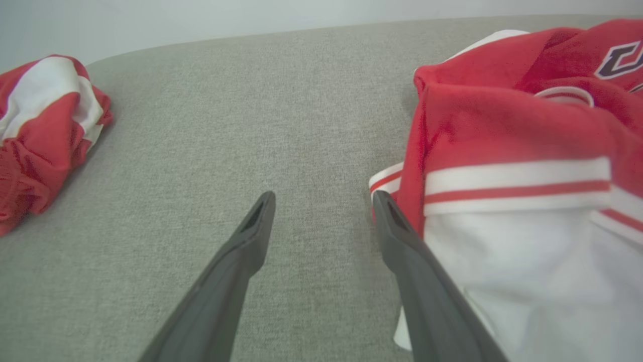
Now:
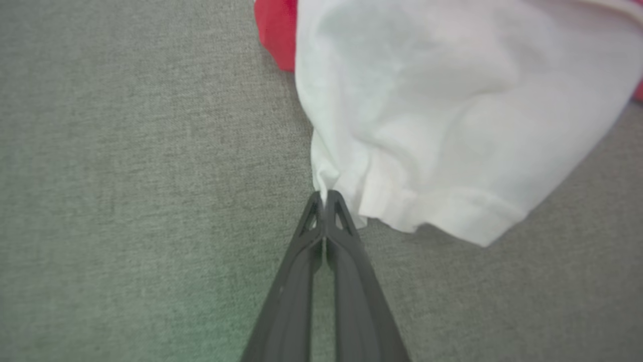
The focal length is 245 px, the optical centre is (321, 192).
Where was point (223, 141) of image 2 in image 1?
[339, 316]
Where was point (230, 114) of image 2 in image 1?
[345, 290]
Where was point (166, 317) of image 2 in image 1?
out of view
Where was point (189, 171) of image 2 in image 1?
[311, 343]
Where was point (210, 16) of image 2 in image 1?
[325, 187]
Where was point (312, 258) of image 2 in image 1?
on the gripper
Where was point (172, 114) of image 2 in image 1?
[297, 284]
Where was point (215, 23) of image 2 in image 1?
[330, 195]
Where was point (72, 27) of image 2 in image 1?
[214, 184]
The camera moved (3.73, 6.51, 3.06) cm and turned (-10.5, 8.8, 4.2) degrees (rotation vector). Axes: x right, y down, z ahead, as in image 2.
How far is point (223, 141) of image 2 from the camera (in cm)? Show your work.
In image 1: (339, 316)
Lens distortion: small
Without the rotation = (339, 316) rotated by (10.5, -8.8, -4.2) degrees = (308, 263)
Parallax in y = 263 - 141 = 122 px
Pixels from centre = 263 - 192 = 71 px
Depth = (focal length * move down - pixels from centre * move ahead) / parallax = (245 * 6.51 - 71 * 3.06) / 122 = (1594.95 - 217.26) / 122 = 1377.69 / 122 = 11.3 cm
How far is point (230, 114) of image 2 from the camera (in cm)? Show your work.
In image 1: (345, 290)
Lens distortion: small
Without the rotation = (345, 290) rotated by (10.5, -8.8, -4.2) degrees = (312, 240)
Parallax in y = 240 - 114 = 126 px
Pixels from centre = 240 - 192 = 48 px
Depth = (focal length * move down - pixels from centre * move ahead) / parallax = (245 * 6.51 - 48 * 3.06) / 126 = (1594.95 - 146.88) / 126 = 1448.07 / 126 = 11.5 cm
